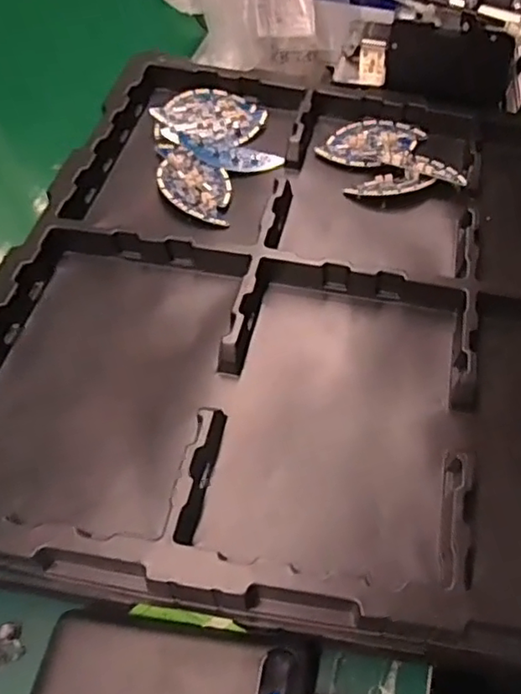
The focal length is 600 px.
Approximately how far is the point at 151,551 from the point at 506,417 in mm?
246

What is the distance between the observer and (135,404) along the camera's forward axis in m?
0.423

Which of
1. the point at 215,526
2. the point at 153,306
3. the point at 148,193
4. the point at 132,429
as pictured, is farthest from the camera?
the point at 148,193

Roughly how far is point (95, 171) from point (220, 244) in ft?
0.482

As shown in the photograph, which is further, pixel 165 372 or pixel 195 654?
pixel 165 372

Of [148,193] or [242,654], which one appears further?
[148,193]

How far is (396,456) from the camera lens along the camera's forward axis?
1.281 feet

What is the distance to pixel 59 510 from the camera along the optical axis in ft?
1.234

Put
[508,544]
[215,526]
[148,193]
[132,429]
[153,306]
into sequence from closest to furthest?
[508,544], [215,526], [132,429], [153,306], [148,193]

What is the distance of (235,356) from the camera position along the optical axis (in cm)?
42.4

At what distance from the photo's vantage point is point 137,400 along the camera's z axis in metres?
0.424

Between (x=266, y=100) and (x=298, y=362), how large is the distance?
0.320 meters

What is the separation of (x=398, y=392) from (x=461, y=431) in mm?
54

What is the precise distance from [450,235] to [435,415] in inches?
7.37

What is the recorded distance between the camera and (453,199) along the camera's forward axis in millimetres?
541

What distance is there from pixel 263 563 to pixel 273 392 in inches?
5.17

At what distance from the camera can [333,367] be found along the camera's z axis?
0.436 metres

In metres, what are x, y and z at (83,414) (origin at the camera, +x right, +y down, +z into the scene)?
(-0.115, 0.047, 0.416)

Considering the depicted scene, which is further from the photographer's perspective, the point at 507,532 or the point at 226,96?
the point at 226,96

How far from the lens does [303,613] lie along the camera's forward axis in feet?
1.090

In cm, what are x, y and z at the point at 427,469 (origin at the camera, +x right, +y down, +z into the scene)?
(11.1, 8.2, 38.2)

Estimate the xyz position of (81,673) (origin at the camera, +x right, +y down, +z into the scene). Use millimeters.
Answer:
(-104, 194, 360)

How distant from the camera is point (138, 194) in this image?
0.560m
